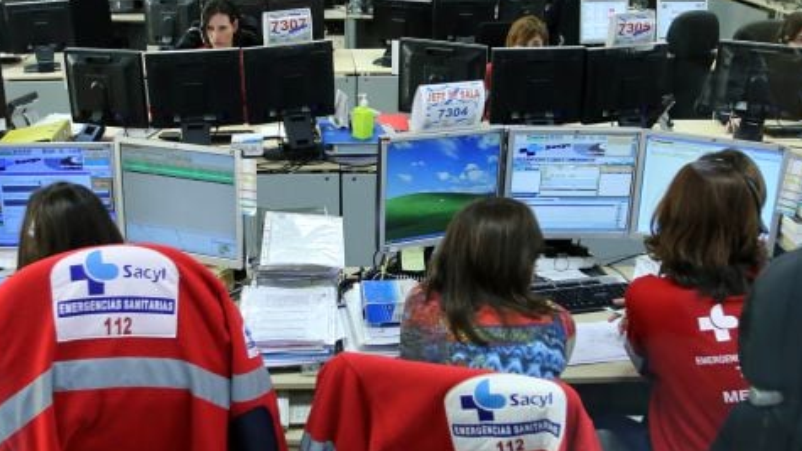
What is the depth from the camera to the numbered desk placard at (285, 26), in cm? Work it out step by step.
Opposite edges: (262, 26), (313, 26)
Physical size across the line of sight: about 29.7 cm
Size in the image = 313 - 262 = 51 px
Focal length: about 910 px
Distance from the camera = focal length * physical size / size in the image = 910 * 29.7 / 51 = 529.9 cm
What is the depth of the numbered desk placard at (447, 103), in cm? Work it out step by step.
Opposite edges: (410, 109), (485, 103)
Physical size across the line of sight: about 26.2 cm
Size in the image = sqrt((485 - 410)^2 + (109 - 103)^2) = 75 px
Distance from the camera = focal length * physical size / size in the image = 910 * 26.2 / 75 = 317.9 cm
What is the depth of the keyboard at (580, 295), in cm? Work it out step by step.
Opposite edges: (533, 286), (627, 287)
Physical size across the line of sight: about 29.8 cm
Size in the image = sqrt((627 - 533)^2 + (287 - 286)^2) = 94 px
Distance from the camera = focal length * physical size / size in the image = 910 * 29.8 / 94 = 288.5 cm
